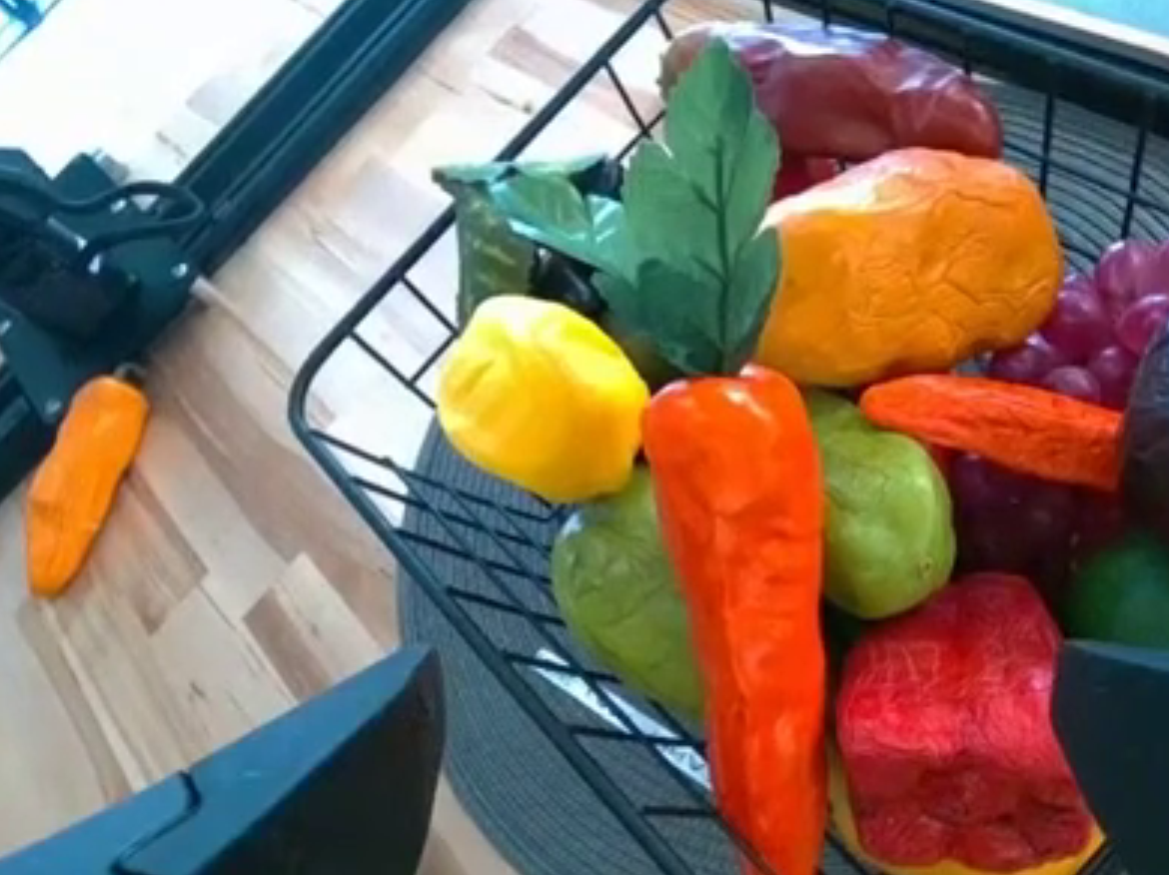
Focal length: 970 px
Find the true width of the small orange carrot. About 4.4 cm.
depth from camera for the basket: About 42.0 cm.
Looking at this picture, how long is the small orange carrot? About 12.7 cm.
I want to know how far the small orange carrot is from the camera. About 51.7 cm.
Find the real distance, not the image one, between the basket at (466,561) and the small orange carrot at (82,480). About 24.9 cm.
